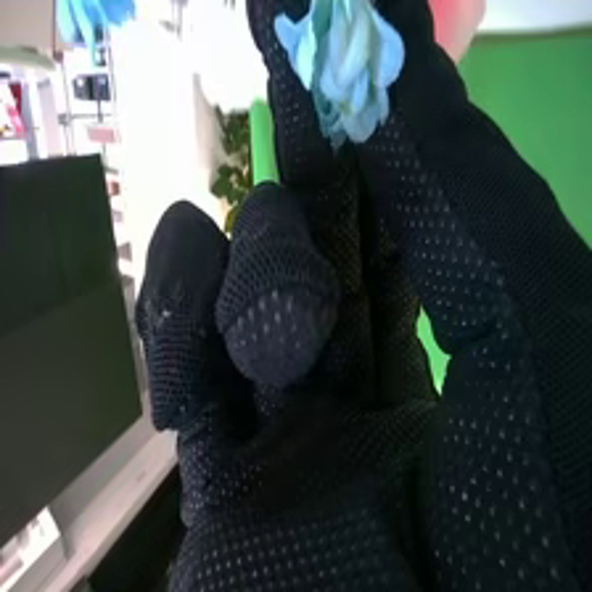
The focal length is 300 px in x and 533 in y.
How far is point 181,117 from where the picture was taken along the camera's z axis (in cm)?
289.2

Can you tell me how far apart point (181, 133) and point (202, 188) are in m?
0.358

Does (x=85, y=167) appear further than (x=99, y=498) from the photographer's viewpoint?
No

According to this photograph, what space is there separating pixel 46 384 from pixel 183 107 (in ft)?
8.663

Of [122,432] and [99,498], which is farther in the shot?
[99,498]

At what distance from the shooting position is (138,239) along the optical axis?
3.414 m

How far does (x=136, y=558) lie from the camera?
9.056ft

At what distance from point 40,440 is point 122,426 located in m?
0.158

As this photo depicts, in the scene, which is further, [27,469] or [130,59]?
[130,59]

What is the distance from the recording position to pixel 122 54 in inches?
118.36

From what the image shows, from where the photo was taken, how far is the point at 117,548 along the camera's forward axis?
103.84 inches

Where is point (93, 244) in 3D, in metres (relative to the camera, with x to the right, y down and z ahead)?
(-0.423, -0.057, 0.611)

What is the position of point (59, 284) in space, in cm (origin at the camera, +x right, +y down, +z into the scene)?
(-45.3, -1.0, 56.0)

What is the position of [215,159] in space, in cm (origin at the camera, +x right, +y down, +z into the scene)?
(-81.6, -73.4, 291.0)

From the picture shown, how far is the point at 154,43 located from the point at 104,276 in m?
2.746

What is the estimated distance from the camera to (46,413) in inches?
21.66

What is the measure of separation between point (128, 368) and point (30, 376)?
18.4 cm

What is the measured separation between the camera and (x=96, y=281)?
0.620 meters

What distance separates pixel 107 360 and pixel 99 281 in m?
0.100

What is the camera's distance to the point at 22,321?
0.515 m

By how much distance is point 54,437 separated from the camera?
1.849ft
